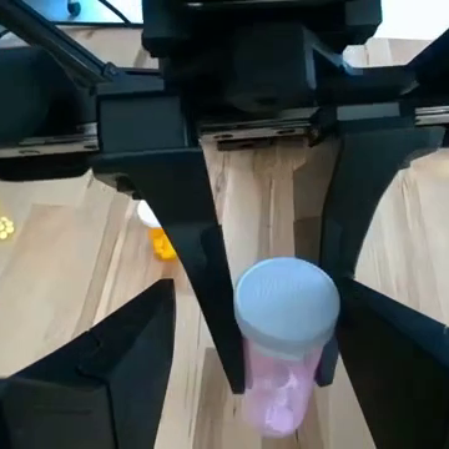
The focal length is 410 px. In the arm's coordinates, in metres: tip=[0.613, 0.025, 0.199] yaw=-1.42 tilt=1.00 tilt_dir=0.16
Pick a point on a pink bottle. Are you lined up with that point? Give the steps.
Pink bottle: pixel (278, 393)
Spot straight below the gripper: (260, 293)
Error right in the picture ≈ 0.006 m
Error up in the picture ≈ -0.020 m
Picture right, in the arm's axes = (cos(yaw), sin(yaw)) = (cos(-1.42), sin(-1.42)) = (0.150, -0.989)
Picture up, in the arm's axes = (-sin(yaw), cos(yaw)) = (0.989, 0.150)
Move = error right × picture right + error up × picture up = 0.006 × (0.150, -0.989) + (-0.020) × (0.989, 0.150) = (-0.019, -0.009) m
Goal = tip + move = (0.613, 0.025) + (-0.019, -0.009) = (0.594, 0.016) m
Distance to move = √((-0.019)² + (-0.009)²) = 0.021 m
Lined up (within 0.02 m)? 0.021 ≥ 0.02, so no
